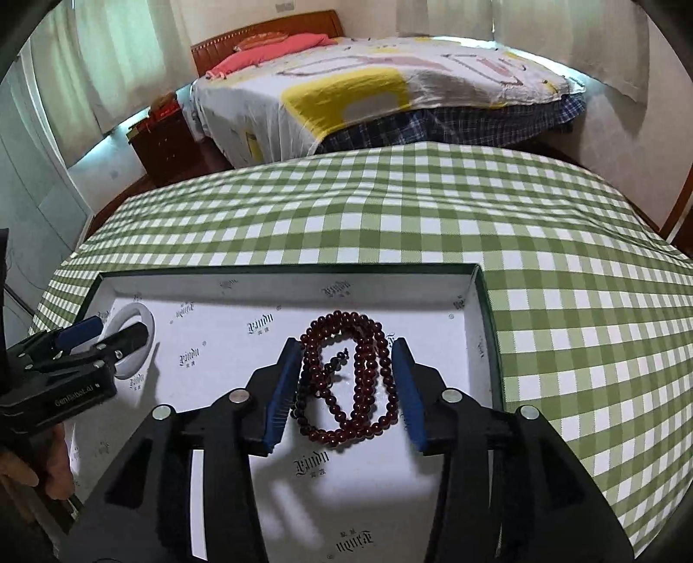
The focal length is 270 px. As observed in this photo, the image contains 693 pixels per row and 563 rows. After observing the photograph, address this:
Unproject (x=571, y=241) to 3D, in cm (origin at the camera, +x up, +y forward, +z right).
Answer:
(3.1, 15.7, 18.1)

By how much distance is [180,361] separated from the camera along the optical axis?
0.507 feet

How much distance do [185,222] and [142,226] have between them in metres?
0.092

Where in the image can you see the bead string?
[351, 377]

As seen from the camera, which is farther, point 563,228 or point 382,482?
point 563,228

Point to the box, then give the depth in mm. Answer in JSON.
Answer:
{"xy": [485, 312], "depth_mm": 113}

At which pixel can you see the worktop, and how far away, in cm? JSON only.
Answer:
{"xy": [433, 208], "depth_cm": 19.7}

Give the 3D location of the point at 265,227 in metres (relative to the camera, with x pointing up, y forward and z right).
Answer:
(0.044, 0.215, -0.068)

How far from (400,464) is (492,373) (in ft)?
0.201

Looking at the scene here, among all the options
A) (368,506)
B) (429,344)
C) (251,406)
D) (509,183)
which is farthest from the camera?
(509,183)

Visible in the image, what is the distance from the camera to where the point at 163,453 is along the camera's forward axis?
47 millimetres

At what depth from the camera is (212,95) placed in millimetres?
776

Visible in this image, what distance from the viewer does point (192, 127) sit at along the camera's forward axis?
1.572 m

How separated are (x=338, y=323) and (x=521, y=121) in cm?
85.9

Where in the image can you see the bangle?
[148, 318]

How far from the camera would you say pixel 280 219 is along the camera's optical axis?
0.215 metres

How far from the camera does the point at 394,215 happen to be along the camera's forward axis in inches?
7.60

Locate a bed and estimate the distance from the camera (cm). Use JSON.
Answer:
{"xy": [390, 82], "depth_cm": 35.0}

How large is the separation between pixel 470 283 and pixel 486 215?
88 mm

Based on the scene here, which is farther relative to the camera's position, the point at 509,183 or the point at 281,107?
the point at 281,107

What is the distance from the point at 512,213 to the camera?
19.1cm

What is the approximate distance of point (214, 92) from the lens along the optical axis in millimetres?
739
